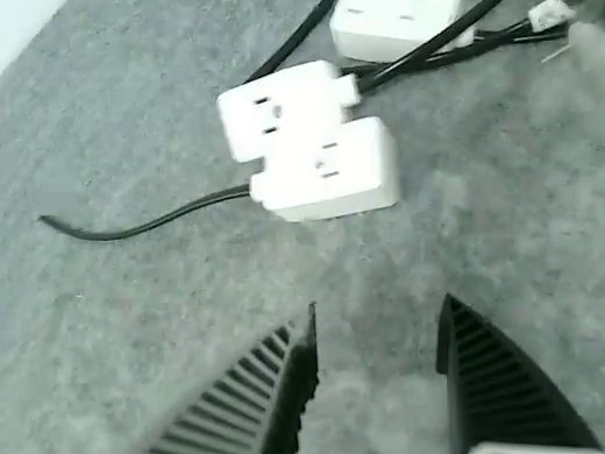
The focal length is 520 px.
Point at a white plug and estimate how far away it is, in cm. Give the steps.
Pixel: (340, 176)
Opposite edges: (251, 187), (395, 158)
Size in the image = √((395 − 251)² + (187 − 158)²) = 147 px
Actual size ≈ 5.8 cm
Distance from the camera = focal length × actual size / size in the image = 520 × 5.8 / 147 = 20.5 cm
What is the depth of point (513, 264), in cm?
17.7
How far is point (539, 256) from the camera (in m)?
0.17
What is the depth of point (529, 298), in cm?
17.1
